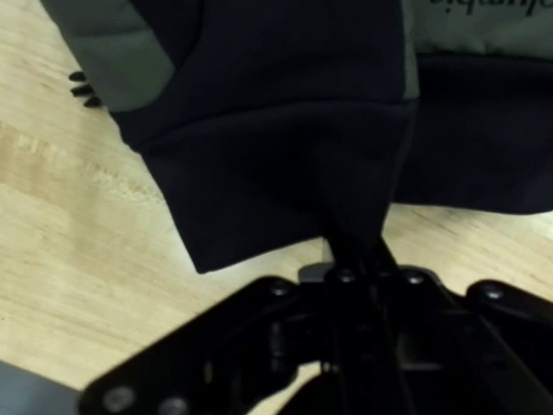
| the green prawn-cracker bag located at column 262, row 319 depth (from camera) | green prawn-cracker bag not found |
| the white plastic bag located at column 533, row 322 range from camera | not in this picture |
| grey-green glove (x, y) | column 536, row 21 |
